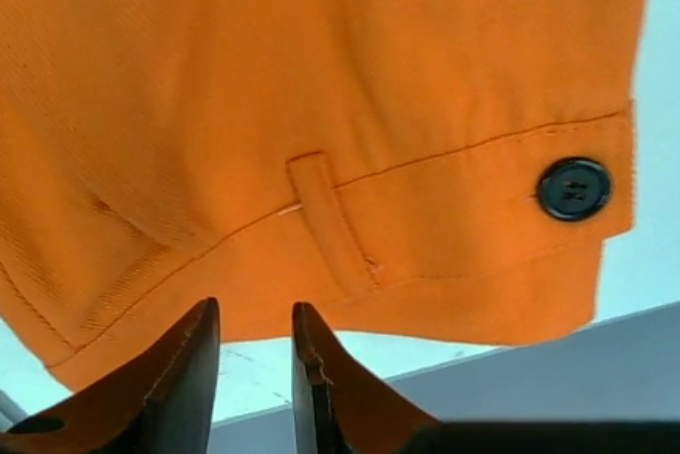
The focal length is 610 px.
<question>Which way is the waistband at (465, 199) from the gripper, left or right? Tell me briefly.</question>
<answer>Should be right.</answer>
<question>How far must you still advance to be level with the waistband at (465, 199)? Answer in a sentence.</question>
<answer>That'd be 1.9 in.</answer>
